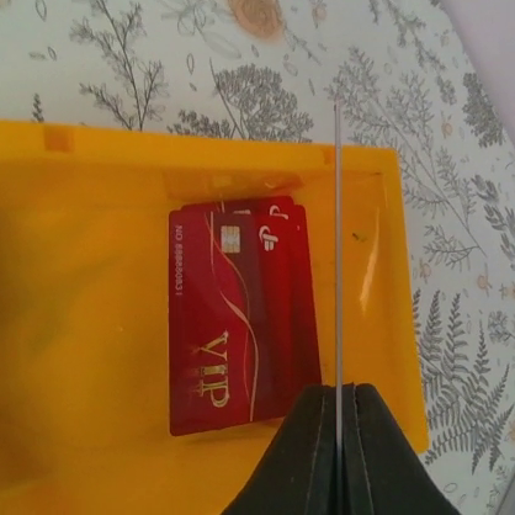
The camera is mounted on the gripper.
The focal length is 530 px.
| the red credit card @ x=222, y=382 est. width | 40mm |
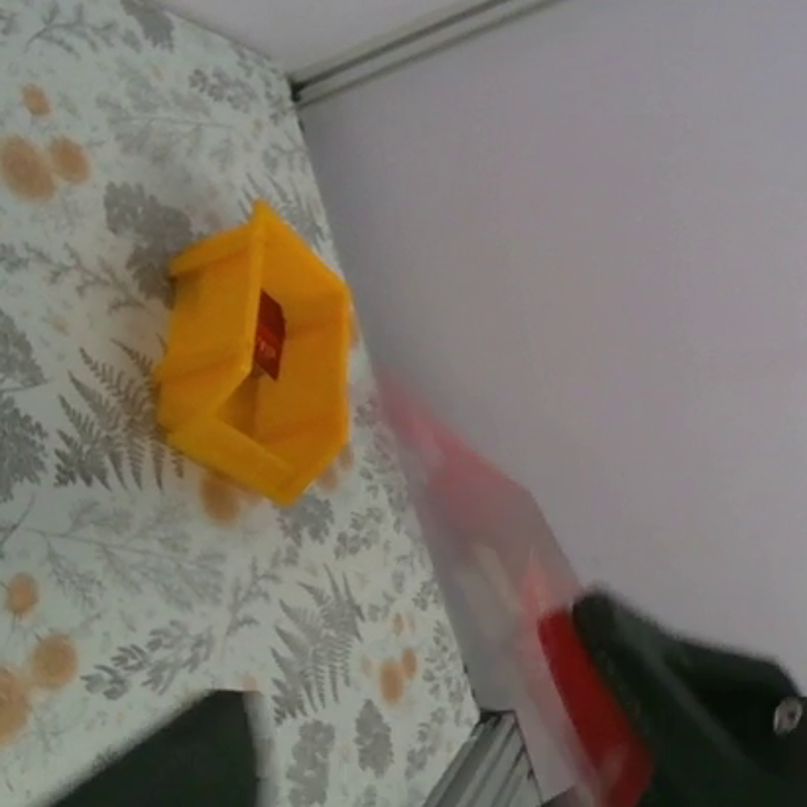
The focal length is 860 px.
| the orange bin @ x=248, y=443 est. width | 134mm |
